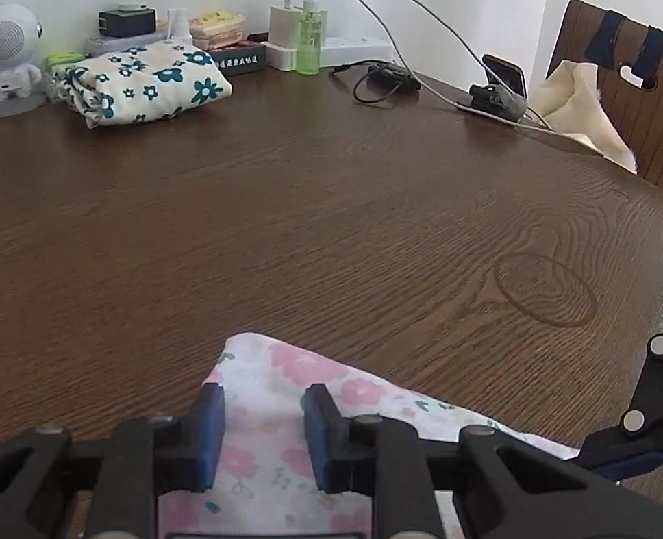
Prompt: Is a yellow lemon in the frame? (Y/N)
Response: N

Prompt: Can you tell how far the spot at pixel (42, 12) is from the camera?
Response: From where the picture was taken, the spot at pixel (42, 12) is about 0.496 m away.

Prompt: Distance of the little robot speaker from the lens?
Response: The distance between the lens and the little robot speaker is 0.454 m.

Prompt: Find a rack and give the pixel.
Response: I'd need a view that shows the rack, and this one doesn't.

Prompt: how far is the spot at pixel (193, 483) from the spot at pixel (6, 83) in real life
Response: From the spot at pixel (6, 83) to the spot at pixel (193, 483) it is 0.569 m.

